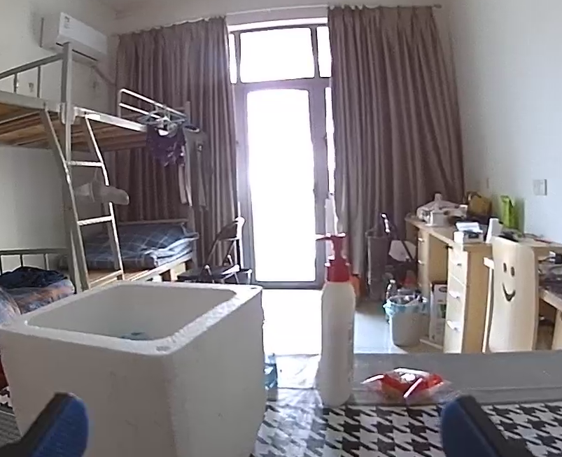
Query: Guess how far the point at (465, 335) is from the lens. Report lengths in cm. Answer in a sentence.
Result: Relative to the camera, the point at (465, 335) sits at a depth of 184.8 centimeters.
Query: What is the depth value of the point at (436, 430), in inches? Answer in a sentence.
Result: The estimated depth of the point at (436, 430) from the camera is 15.7 inches.
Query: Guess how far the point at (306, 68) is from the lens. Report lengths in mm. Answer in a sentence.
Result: The camera is separated from the point at (306, 68) by 4061 millimeters.
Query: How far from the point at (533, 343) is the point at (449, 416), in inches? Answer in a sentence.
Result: The point at (449, 416) and the point at (533, 343) are 45.8 inches apart.
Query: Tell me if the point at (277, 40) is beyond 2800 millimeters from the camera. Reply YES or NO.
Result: YES.
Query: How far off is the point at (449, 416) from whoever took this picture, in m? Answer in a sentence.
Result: The point at (449, 416) is at a depth of 0.095 meters.
